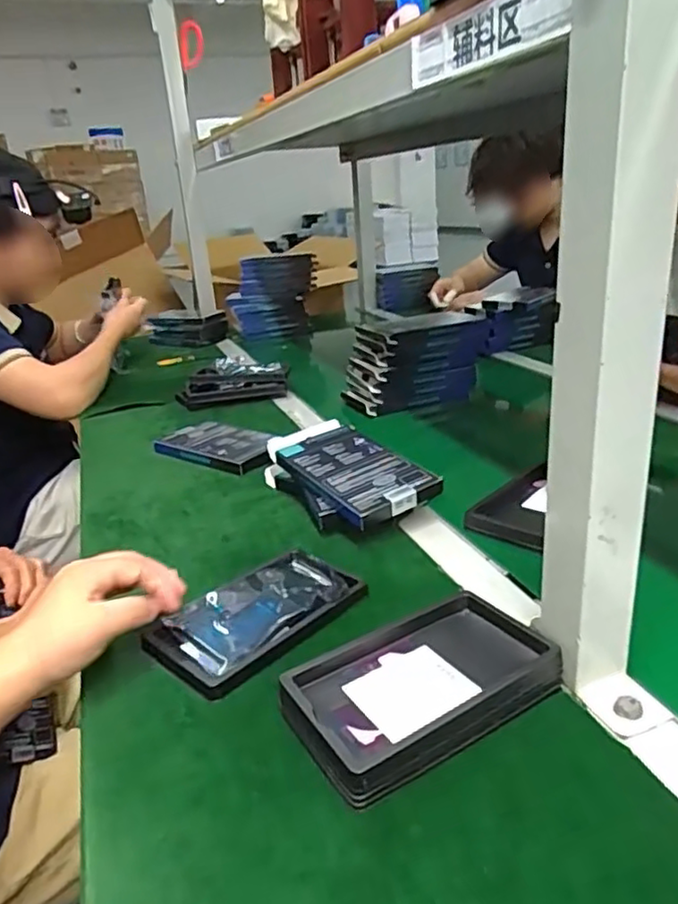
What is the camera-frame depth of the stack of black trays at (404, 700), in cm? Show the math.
Opposite edges: (321, 771), (549, 641)
True size across the line of sight ≈ 16.5 cm
Size in pixels = √((549 − 321)² + (771 − 641)²) = 262 px
Focal length ≈ 650 px
Depth = focal length × true size ÷ size in pixels = 650 × 16.5 ÷ 262 = 40.9 cm
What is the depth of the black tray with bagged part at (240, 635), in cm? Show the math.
Opposite edges: (170, 672), (335, 568)
True size across the line of sight ≈ 15.0 cm
Size in pixels = √((335 − 170)² + (672 − 568)²) = 195 px
Depth = focal length × true size ÷ size in pixels = 650 × 15.0 ÷ 195 = 50.0 cm
